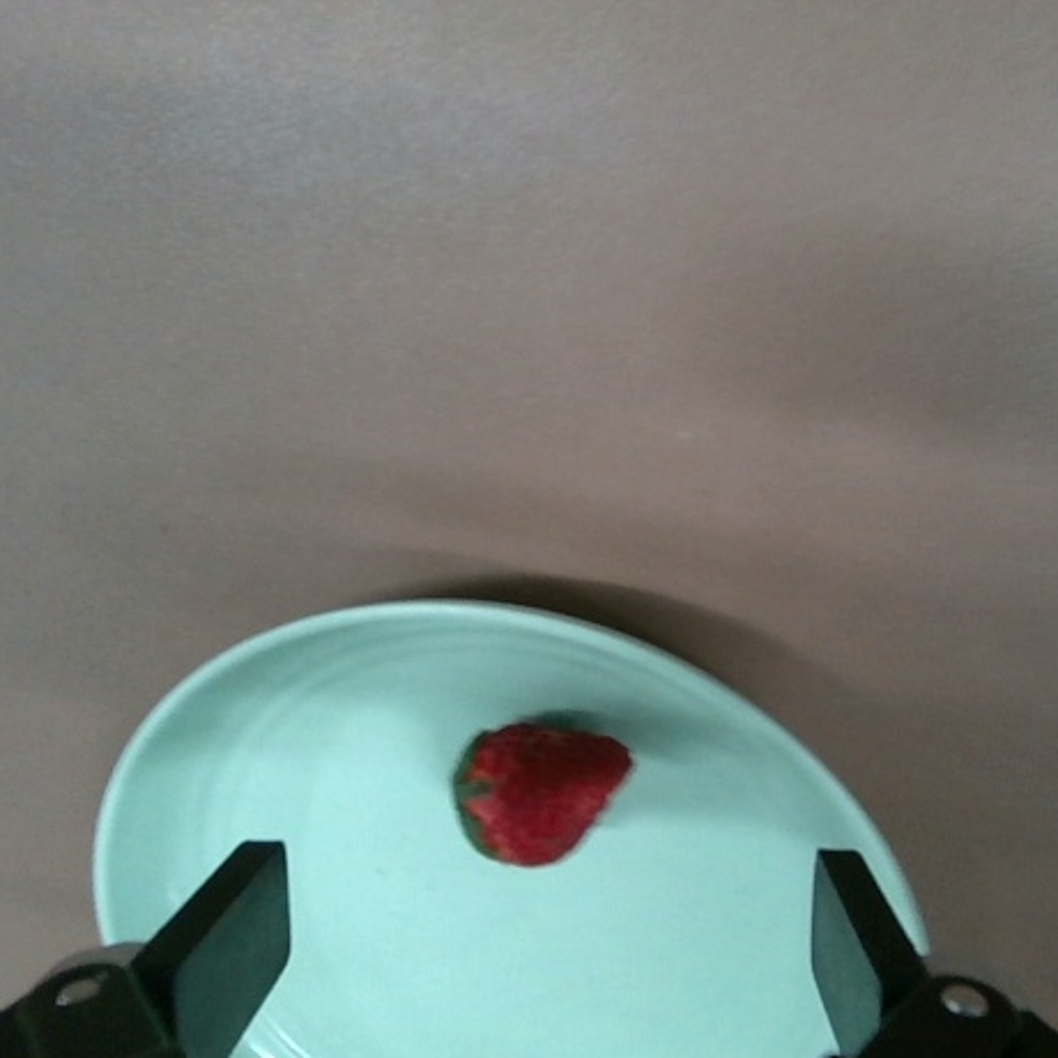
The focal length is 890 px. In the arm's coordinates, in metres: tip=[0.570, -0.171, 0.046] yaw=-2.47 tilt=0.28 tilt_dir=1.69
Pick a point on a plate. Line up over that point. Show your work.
Plate: pixel (323, 691)
Where the gripper would land: (571, 834)
Offset right in the image ≈ -0.063 m
Offset up in the image ≈ 0.018 m
Image right, in the arm's axes = (cos(yaw), sin(yaw)) = (cos(-2.47), sin(-2.47)) = (-0.783, -0.622)
Image up, in the arm's axes = (-sin(yaw), cos(yaw)) = (0.622, -0.783)
Move = offset right * image right + offset up * image up = -0.063 * (-0.783, -0.622) + 0.018 * (0.622, -0.783) = (0.061, 0.025) m
Target = tip + move = (0.570, -0.171) + (0.061, 0.025) = (0.631, -0.146) m
Distance to move = sqrt(0.061^2 + 0.025^2) = 0.066 m
Lined up to begin with (within 0.02 m)? 0.066 >= 0.02, so no
